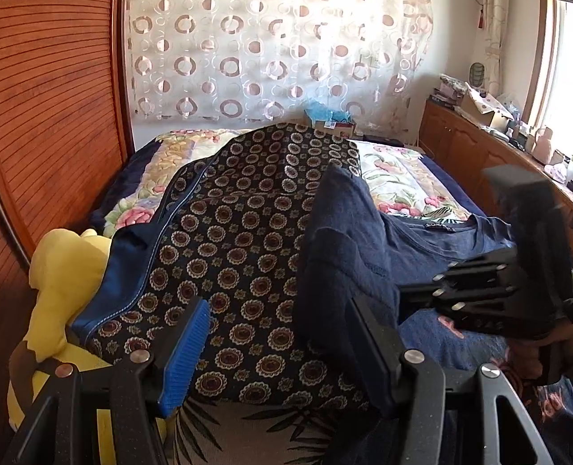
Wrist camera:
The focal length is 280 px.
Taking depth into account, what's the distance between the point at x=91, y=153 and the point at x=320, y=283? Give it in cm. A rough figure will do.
~91 cm

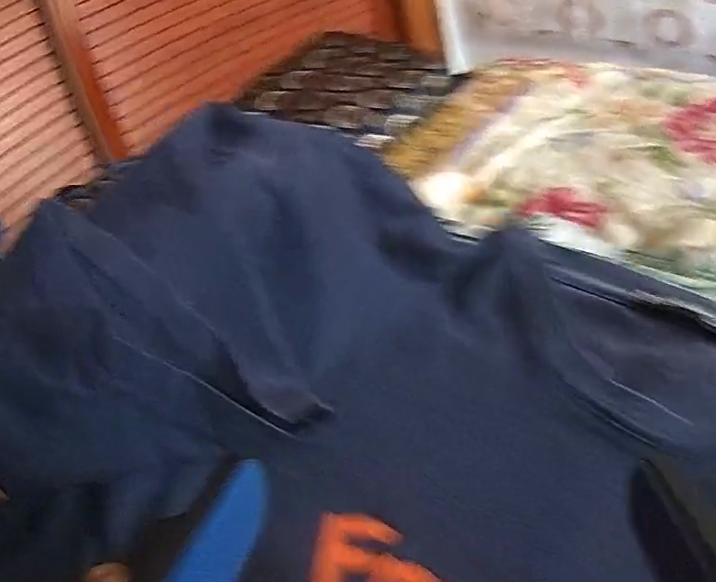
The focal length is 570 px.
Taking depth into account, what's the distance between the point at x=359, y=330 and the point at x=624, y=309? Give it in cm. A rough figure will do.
~13 cm

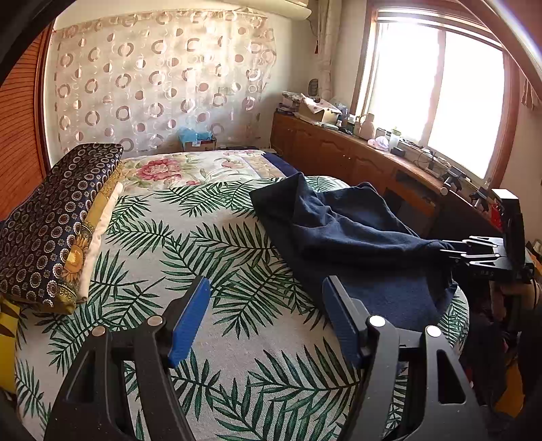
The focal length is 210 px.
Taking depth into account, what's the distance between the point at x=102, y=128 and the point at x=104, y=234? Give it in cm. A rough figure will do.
~185 cm

